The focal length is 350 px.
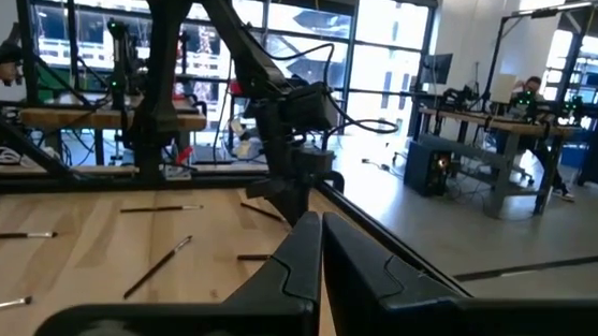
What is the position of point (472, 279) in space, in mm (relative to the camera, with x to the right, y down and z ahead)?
(1028, 660, 2068)

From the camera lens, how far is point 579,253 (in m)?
2.540

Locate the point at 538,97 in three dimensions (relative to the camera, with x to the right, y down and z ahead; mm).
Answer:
(2164, -641, 3172)

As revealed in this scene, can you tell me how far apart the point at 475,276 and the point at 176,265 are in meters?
2.126

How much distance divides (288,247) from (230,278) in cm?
38.5

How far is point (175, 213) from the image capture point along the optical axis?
0.612 metres

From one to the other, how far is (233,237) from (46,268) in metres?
0.241

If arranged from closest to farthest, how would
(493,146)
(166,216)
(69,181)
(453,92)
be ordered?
1. (166,216)
2. (69,181)
3. (493,146)
4. (453,92)

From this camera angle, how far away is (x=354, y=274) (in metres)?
0.073

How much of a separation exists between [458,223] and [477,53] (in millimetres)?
2425

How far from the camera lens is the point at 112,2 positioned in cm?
342.8

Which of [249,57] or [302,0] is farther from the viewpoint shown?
[302,0]

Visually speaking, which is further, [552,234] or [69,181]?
[552,234]

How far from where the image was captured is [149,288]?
1.317 ft

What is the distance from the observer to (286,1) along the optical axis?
171.26 inches

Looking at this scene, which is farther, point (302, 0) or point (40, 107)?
point (302, 0)

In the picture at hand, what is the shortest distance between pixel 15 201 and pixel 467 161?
3772mm

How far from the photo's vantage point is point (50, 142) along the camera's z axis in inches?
59.96

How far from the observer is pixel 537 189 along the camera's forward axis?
10.811ft

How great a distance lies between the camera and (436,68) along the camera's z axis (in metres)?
4.078

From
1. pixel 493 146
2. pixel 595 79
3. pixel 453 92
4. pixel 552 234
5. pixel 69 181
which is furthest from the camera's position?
pixel 595 79

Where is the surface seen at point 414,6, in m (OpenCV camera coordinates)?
(1.550, -2.156, 4.694)

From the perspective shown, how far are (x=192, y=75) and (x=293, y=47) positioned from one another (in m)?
1.437
